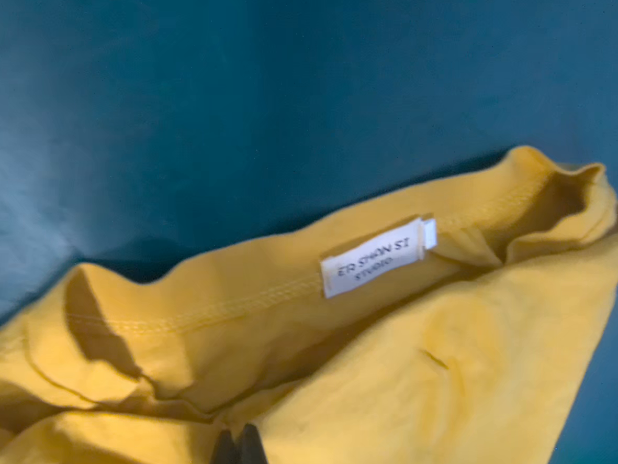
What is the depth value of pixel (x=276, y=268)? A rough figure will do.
5 inches.
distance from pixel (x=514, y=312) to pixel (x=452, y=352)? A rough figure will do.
1 inch.
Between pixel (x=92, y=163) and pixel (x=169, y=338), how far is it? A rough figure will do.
2 inches.
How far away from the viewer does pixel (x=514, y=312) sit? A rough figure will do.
6 inches.
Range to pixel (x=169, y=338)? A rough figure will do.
4 inches.
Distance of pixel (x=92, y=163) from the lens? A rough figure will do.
3 inches.
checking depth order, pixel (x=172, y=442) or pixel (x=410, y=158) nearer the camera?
Pixel (x=172, y=442).
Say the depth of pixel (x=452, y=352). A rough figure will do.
6 inches.
